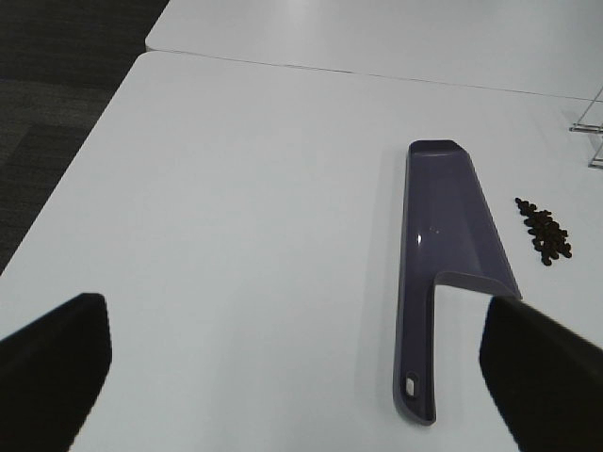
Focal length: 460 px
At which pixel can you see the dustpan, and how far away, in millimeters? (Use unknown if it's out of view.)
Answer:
(443, 217), 493 mm
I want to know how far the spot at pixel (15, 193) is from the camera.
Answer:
1496 mm
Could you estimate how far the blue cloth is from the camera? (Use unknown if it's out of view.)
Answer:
unknown
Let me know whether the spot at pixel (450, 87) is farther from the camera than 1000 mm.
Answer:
no
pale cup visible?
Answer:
no
